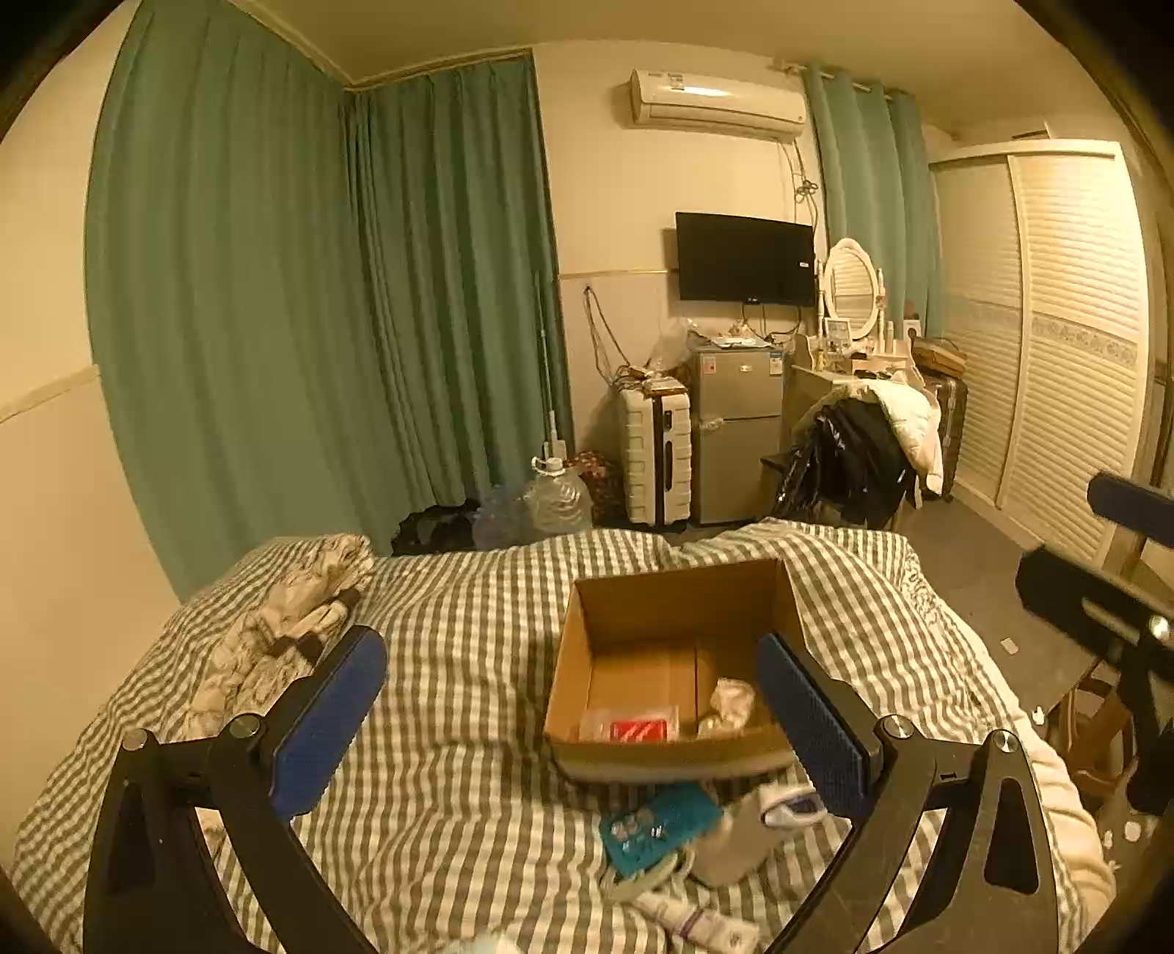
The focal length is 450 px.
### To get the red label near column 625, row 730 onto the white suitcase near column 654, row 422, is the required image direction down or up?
up

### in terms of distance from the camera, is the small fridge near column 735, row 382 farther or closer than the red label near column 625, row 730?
farther

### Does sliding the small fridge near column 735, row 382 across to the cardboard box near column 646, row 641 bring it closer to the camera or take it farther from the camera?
closer

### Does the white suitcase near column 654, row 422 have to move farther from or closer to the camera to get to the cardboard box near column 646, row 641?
closer

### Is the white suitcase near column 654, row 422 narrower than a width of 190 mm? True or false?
false

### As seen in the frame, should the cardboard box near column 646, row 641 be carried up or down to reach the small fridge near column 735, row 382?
up

